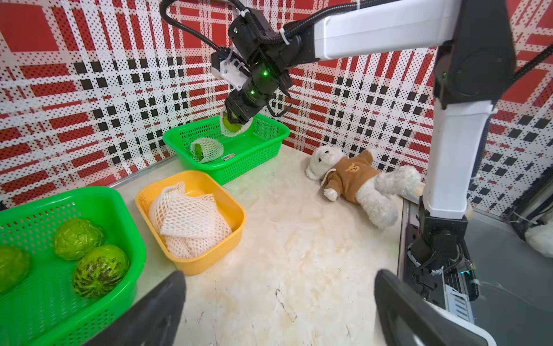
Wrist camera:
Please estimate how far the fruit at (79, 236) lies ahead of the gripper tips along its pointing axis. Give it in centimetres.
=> 20
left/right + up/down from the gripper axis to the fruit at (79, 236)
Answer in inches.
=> 14 left, then 7 down
